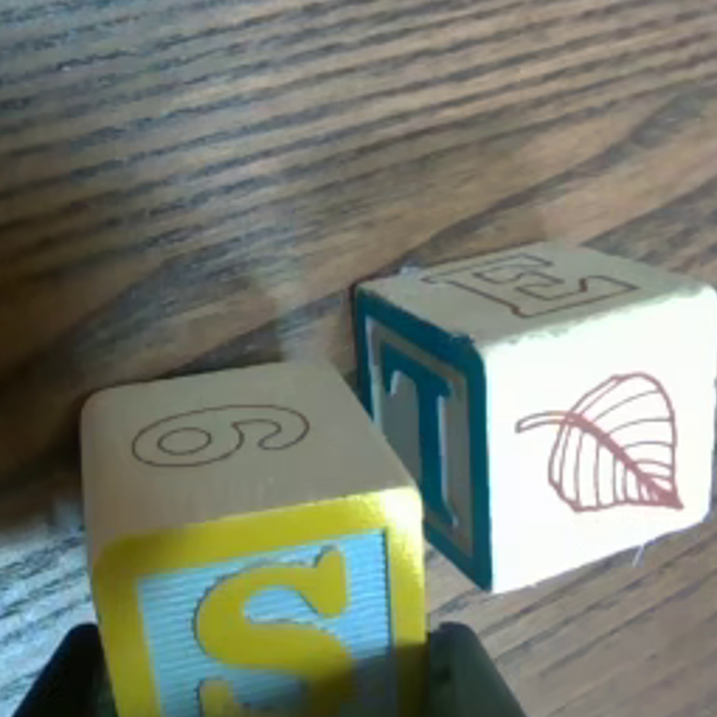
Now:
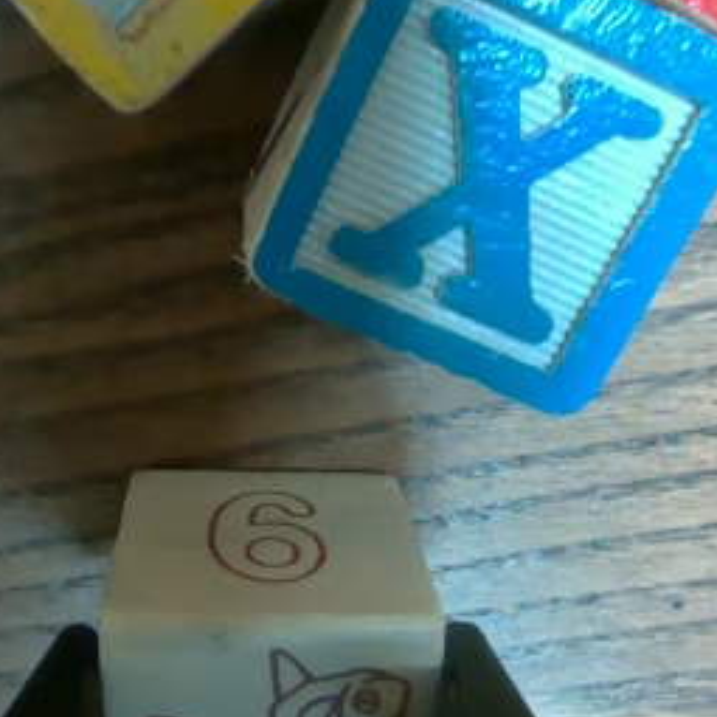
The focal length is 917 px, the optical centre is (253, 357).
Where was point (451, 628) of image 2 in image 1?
on the gripper
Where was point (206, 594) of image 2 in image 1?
out of view
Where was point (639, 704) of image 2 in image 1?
out of view
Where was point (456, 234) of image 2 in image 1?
out of view
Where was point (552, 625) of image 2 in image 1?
out of view
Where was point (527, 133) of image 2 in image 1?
out of view
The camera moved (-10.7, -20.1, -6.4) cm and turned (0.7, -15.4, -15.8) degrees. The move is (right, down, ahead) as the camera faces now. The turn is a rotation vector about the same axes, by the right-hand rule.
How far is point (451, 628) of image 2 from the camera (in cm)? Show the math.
Same point in image 1: it moves with the camera, so can't triangulate
Depth ≈ 9.2 cm
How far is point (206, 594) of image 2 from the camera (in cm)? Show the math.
Same point in image 1: out of view, so can't triangulate
Depth ≈ 8.4 cm
